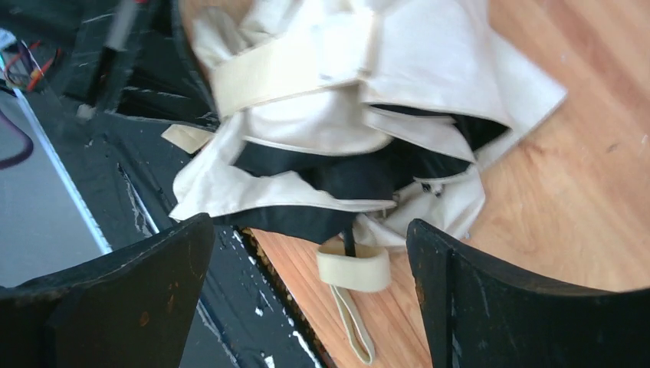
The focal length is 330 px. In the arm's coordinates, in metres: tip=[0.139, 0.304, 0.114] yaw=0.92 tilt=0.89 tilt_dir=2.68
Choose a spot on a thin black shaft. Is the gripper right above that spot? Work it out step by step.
Thin black shaft: pixel (349, 243)
Spot straight below the gripper: (331, 211)
Offset right in the image ~ 0.006 m
Offset up in the image ~ -0.023 m
Image right, in the arm's axes = (cos(yaw), sin(yaw)) = (cos(0.92), sin(0.92)) = (0.606, 0.796)
Image up, in the arm's axes = (-sin(yaw), cos(yaw)) = (-0.796, 0.606)
Move = offset right * image right + offset up * image up = 0.006 * (0.606, 0.796) + (-0.023) * (-0.796, 0.606) = (0.022, -0.009) m
New position = tip + move = (0.139, 0.304) + (0.022, -0.009) = (0.161, 0.295) m
Distance to move = sqrt(0.022**2 + (-0.009)**2) = 0.024 m
Lined up (within 0.02 m)? 0.024 >= 0.02, so no
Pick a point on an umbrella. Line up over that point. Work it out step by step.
Umbrella: pixel (345, 77)
Spot straight below the gripper: (331, 211)
Offset right in the image ~ 0.017 m
Offset up in the image ~ 0.063 m
Image right, in the arm's axes = (cos(yaw), sin(yaw)) = (cos(0.92), sin(0.92)) = (0.606, 0.796)
Image up, in the arm's axes = (-sin(yaw), cos(yaw)) = (-0.796, 0.606)
Move = offset right * image right + offset up * image up = 0.017 * (0.606, 0.796) + 0.063 * (-0.796, 0.606) = (-0.040, 0.052) m
New position = tip + move = (0.139, 0.304) + (-0.040, 0.052) = (0.099, 0.356) m
Distance to move = sqrt((-0.040)**2 + 0.052**2) = 0.066 m
Lined up before moving (within 0.02 m)? 0.066 >= 0.02, so no
